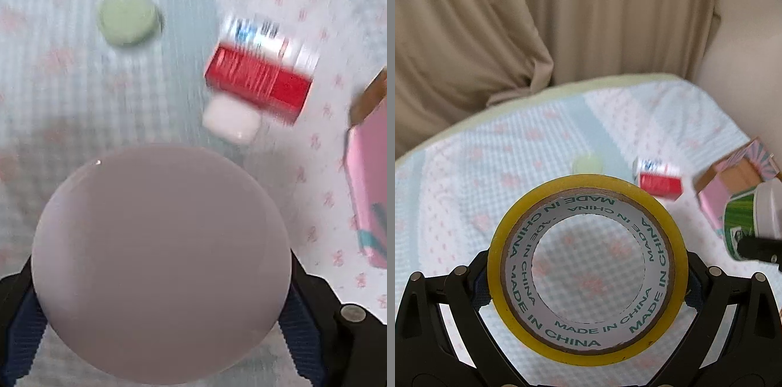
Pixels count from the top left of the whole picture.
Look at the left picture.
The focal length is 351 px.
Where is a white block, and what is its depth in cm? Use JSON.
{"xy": [231, 120], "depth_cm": 35.1}
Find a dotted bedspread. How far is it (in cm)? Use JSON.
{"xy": [24, 83], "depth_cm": 40.9}
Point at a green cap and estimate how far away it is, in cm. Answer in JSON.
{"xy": [129, 20], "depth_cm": 39.8}
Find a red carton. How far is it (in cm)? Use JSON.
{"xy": [260, 81], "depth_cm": 32.9}
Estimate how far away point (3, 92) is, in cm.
41.1
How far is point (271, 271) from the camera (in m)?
0.09
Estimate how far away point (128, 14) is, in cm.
40.3
